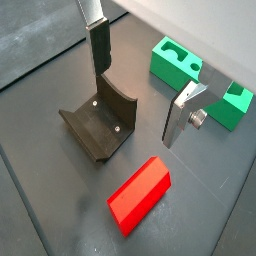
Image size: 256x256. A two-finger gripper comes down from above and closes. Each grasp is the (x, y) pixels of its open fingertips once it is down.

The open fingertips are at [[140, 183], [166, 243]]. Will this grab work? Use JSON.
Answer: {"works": false, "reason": "finger_hits_object"}

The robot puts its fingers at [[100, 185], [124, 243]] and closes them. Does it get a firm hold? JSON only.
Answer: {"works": false, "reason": "off_balance"}

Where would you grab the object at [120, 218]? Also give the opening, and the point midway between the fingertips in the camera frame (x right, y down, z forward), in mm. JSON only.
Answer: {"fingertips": [[126, 174], [153, 219]], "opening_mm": 72, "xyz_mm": [24, 87, 267]}

